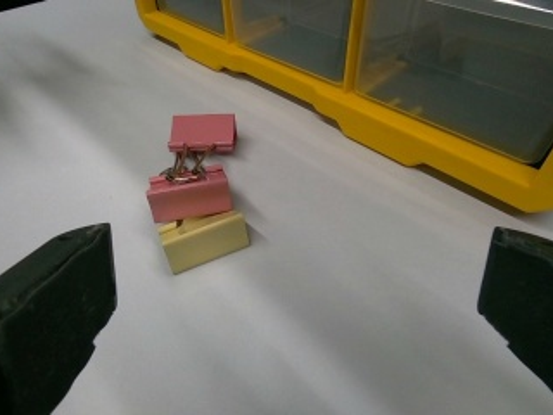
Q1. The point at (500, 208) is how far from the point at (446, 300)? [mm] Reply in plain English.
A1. Going straight from the point at (446, 300) to the point at (500, 208) covers 71mm.

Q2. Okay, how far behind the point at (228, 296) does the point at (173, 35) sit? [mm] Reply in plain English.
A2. From the viewpoint, the point at (173, 35) is farther than the point at (228, 296) by approximately 173mm.

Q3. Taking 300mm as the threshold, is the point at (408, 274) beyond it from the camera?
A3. no

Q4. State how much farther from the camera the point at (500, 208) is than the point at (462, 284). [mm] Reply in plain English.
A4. The depth of the point at (500, 208) minus the depth of the point at (462, 284) comes out to 32mm.

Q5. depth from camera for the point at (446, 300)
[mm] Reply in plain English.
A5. From the lens, the point at (446, 300) is about 171mm away.

